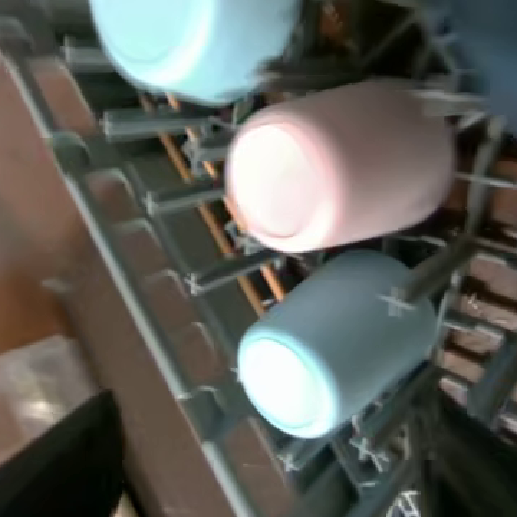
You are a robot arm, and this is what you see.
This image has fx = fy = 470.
(1) In this picture, how far from the camera is the pink cup at (341, 162)?
1) 8.3 cm
2) 16.4 cm
Solution: 2
(2) Estimate the distance from the camera to the light blue cup at (188, 48).
1) 21.0 cm
2) 9.9 cm
Solution: 1
(3) Test item: indicate whether the pink cup at (341, 162) is located left or right of the gripper.
1) left
2) right
Solution: 2
